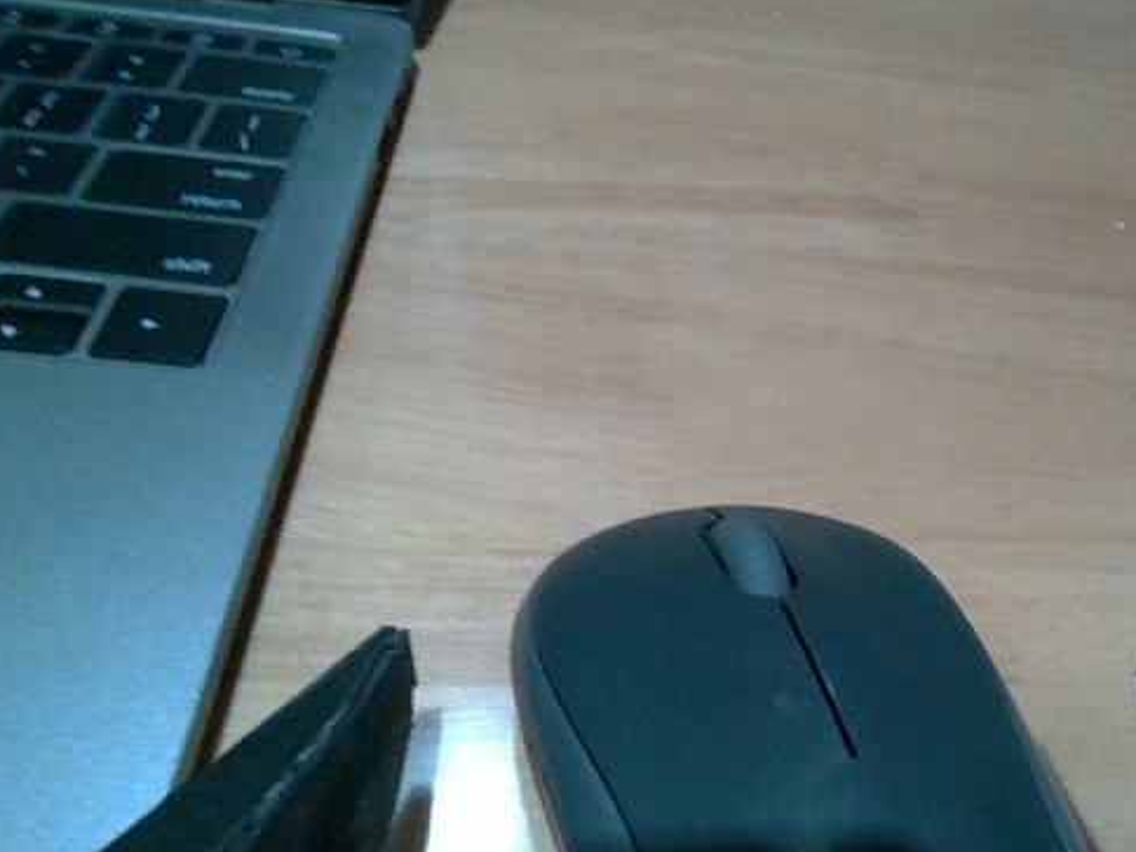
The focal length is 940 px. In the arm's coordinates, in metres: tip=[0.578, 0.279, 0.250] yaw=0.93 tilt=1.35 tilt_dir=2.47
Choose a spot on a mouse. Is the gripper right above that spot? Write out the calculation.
Mouse: at (813, 808)
Going straight down, the gripper lands at: (763, 674)
Gap right in the picture ≈ 0.004 m
Gap up in the picture ≈ -0.016 m
Picture right, in the arm's axes = (cos(yaw), sin(yaw)) = (cos(0.93), sin(0.93)) = (0.598, 0.802)
Picture up, in the arm's axes = (-sin(yaw), cos(yaw)) = (-0.802, 0.598)
Move = gap right · picture right + gap up · picture up = 0.004 · (0.598, 0.802) + (-0.016) · (-0.802, 0.598) = (0.015, -0.006) m
Goal = tip + move = (0.578, 0.279) + (0.015, -0.006) = (0.593, 0.273) m
Distance to move = √(0.015² + (-0.006)²) = 0.016 m
Lined up (within 0.02 m)? 0.016 < 0.02, so yes
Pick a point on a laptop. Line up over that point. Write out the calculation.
Laptop: at (104, 327)
Going straight down, the gripper lands at: (763, 674)
Gap right in the picture ≈ -0.100 m
Gap up in the picture ≈ 0.061 m
Picture right, in the arm's axes = (cos(yaw), sin(yaw)) = (cos(0.93), sin(0.93)) = (0.598, 0.802)
Picture up, in the arm's axes = (-sin(yaw), cos(yaw)) = (-0.802, 0.598)
Move = gap right · picture right + gap up · picture up = -0.100 · (0.598, 0.802) + 0.061 · (-0.802, 0.598) = (-0.109, -0.044) m
Goal = tip + move = (0.578, 0.279) + (-0.109, -0.044) = (0.469, 0.235) m
Distance to move = √((-0.109)² + (-0.044)²) = 0.118 m
Already lined up (within 0.02 m)? 0.118 ≥ 0.02, so no
